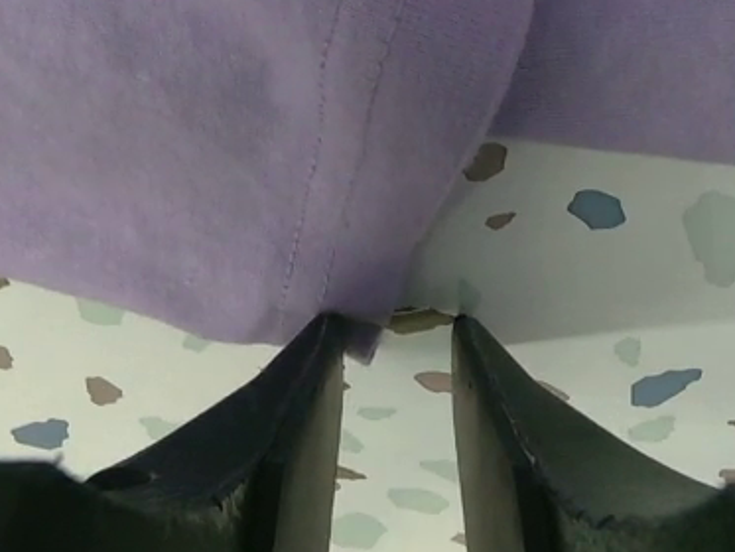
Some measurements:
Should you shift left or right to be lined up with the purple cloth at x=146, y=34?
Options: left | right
left

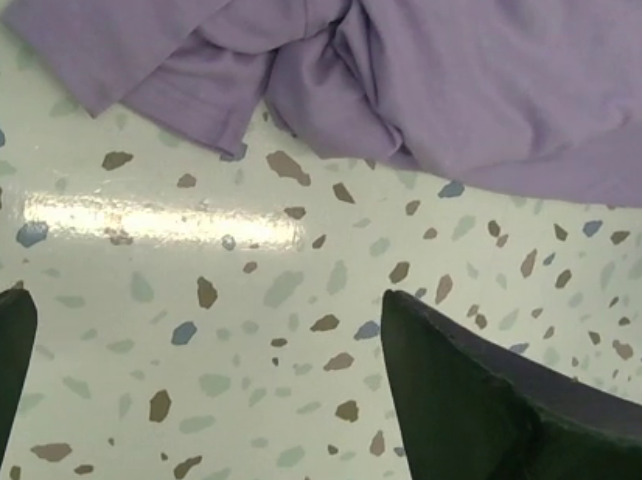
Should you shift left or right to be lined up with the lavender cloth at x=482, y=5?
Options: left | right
right

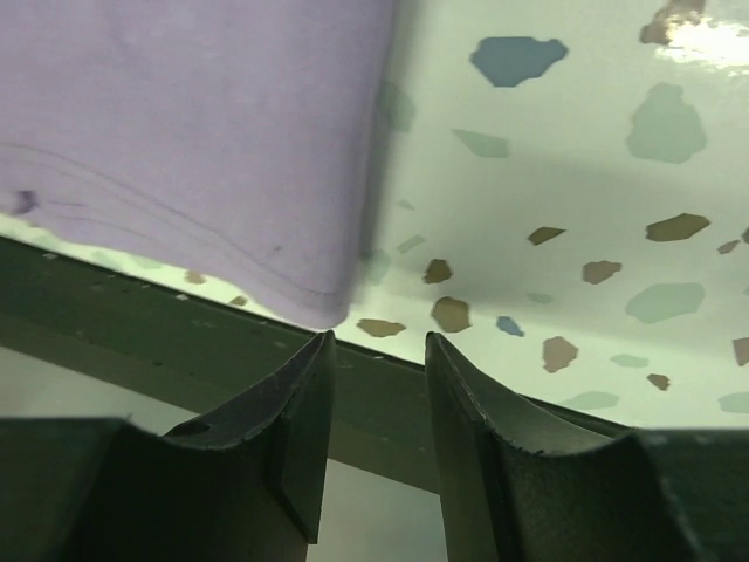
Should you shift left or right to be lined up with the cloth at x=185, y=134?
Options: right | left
left

